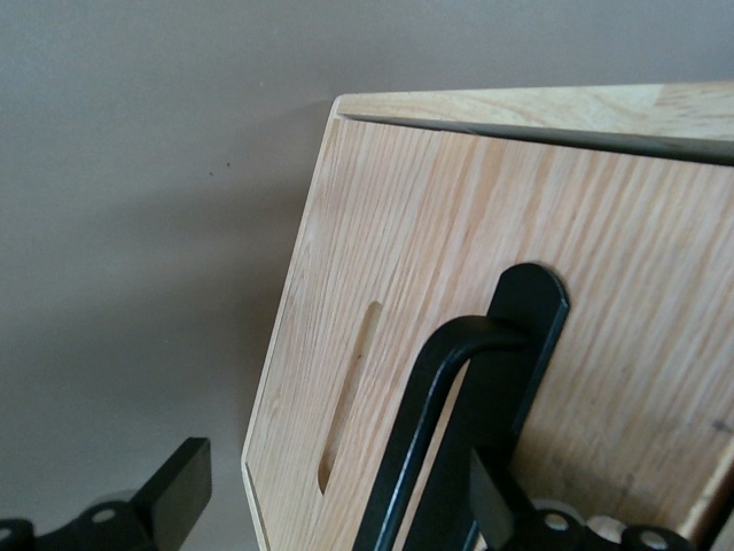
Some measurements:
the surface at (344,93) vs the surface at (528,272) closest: The surface at (528,272).
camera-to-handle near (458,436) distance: 159 millimeters.
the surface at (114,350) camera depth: 335 millimeters.
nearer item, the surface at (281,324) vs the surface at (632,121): The surface at (632,121).
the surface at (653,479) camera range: 109 millimeters.
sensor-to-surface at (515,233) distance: 158 millimeters.
